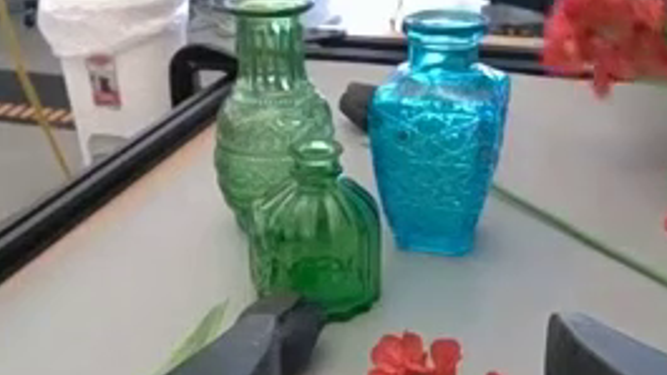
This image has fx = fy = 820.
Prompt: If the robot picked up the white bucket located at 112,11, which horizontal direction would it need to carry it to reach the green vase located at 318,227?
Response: right

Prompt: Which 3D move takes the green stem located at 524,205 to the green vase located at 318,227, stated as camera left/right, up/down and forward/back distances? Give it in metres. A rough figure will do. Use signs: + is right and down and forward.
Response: (-0.13, +0.01, -0.12)

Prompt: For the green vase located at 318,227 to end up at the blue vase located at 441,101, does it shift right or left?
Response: right

